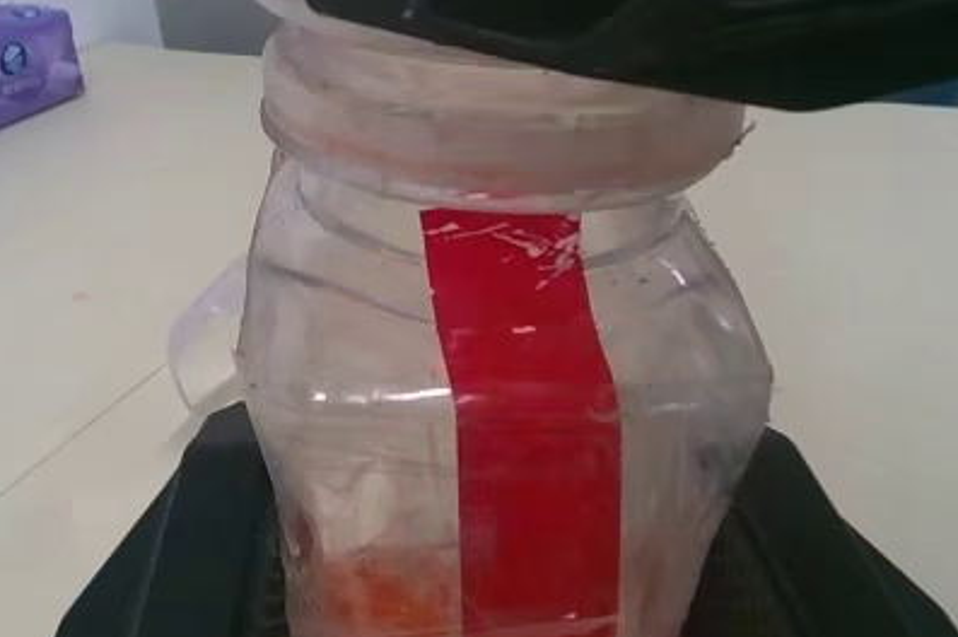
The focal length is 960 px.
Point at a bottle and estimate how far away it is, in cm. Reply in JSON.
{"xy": [507, 380], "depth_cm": 6.2}
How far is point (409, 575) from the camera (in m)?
0.067
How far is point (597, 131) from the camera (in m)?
0.061
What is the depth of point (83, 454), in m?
0.315
